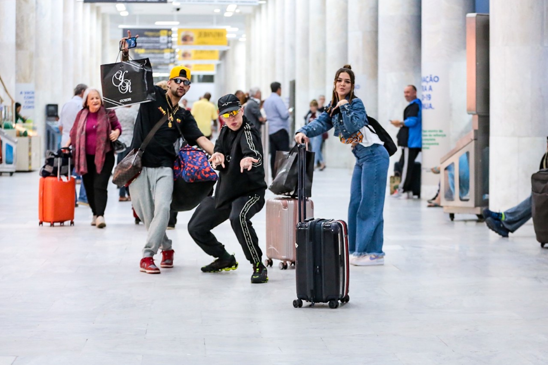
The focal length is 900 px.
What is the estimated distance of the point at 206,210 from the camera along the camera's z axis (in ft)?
23.7

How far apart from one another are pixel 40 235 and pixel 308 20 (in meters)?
20.5

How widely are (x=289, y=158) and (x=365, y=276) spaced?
113 cm

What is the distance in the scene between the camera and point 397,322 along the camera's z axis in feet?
17.9

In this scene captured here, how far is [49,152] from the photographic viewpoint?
35.3 ft

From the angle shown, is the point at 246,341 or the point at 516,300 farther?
the point at 516,300

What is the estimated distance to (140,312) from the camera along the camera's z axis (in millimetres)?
5758

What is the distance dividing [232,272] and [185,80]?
1.62 meters

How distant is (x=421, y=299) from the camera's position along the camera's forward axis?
6250 mm

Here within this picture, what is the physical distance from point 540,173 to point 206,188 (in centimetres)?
349

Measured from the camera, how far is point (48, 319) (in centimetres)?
554

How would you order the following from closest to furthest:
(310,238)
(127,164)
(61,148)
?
1. (310,238)
2. (127,164)
3. (61,148)

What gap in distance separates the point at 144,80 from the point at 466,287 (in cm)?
293

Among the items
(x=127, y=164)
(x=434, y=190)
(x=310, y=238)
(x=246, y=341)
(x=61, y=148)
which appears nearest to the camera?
(x=246, y=341)

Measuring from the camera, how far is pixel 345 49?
80.5 feet

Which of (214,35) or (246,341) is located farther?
(214,35)

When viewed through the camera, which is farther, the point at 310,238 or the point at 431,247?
the point at 431,247

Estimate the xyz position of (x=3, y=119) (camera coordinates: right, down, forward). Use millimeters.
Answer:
(-6454, -1502, 21566)

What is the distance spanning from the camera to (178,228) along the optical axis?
1070cm

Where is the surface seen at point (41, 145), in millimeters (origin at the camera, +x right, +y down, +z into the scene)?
(-6578, -1036, 25566)

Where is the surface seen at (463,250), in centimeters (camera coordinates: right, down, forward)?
(184, 66, 876)

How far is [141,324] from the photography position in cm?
540

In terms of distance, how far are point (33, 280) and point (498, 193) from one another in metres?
5.82
